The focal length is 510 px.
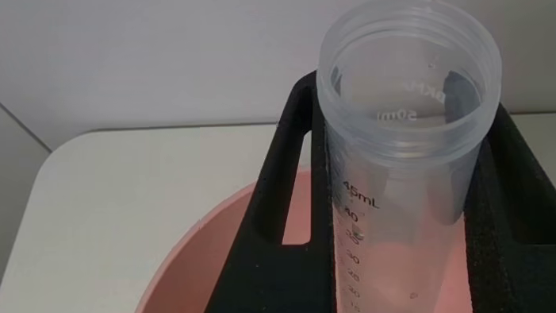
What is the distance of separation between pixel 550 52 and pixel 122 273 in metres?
0.243

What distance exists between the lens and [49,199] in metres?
0.301

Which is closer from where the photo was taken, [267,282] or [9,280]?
[267,282]

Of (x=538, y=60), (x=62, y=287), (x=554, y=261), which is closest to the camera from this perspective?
(x=554, y=261)

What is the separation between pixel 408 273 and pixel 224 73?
6.87 inches

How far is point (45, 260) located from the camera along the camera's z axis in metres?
0.286

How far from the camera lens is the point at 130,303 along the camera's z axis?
0.894 ft

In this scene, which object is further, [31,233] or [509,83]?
[31,233]

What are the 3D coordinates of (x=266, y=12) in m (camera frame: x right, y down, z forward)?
(-0.004, -0.064, 0.225)

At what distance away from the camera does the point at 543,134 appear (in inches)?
10.74

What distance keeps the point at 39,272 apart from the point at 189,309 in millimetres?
113

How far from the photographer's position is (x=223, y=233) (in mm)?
210

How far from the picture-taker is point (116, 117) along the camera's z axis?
31.1 centimetres

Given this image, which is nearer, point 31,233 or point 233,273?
point 233,273

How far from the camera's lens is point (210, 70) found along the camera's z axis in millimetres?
265

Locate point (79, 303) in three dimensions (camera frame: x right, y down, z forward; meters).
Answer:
(-0.096, 0.071, 0.275)

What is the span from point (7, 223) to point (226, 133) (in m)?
0.269

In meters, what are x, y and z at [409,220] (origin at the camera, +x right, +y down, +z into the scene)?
(0.027, 0.013, 0.103)

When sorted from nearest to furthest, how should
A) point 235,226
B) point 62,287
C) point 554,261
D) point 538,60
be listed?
1. point 554,261
2. point 235,226
3. point 538,60
4. point 62,287

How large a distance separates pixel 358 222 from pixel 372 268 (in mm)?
16

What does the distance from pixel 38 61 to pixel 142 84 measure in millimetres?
49

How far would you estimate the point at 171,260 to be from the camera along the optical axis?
197 millimetres

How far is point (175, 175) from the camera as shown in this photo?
29.7 centimetres
